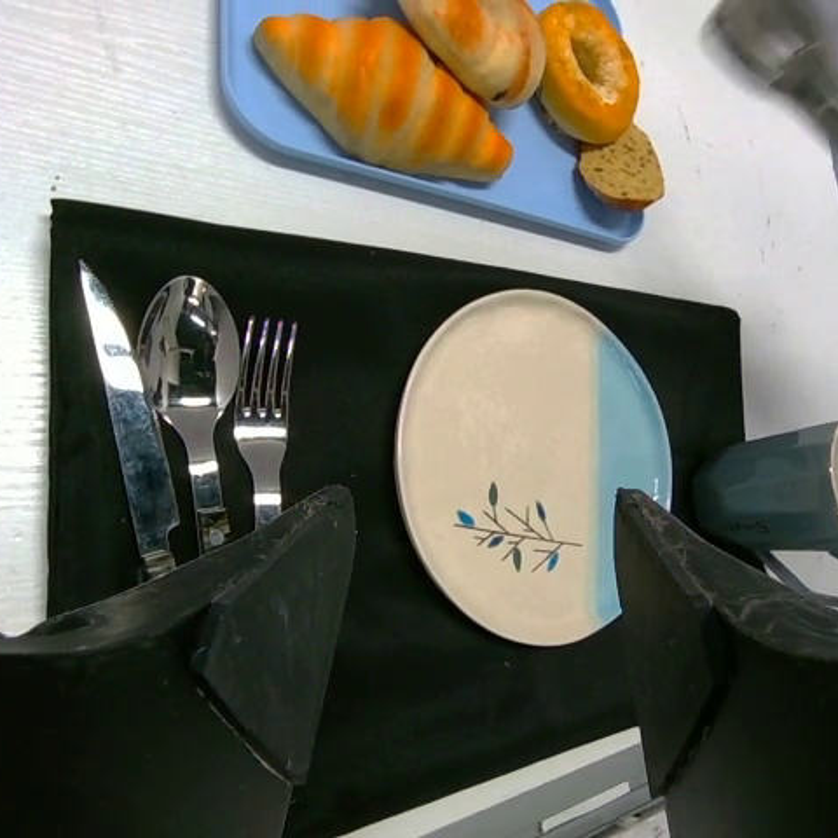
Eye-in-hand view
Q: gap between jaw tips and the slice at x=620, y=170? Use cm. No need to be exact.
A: 41 cm
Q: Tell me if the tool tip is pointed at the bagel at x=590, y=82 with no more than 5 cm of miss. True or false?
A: False
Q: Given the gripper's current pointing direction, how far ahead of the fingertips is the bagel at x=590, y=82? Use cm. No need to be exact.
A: 40 cm
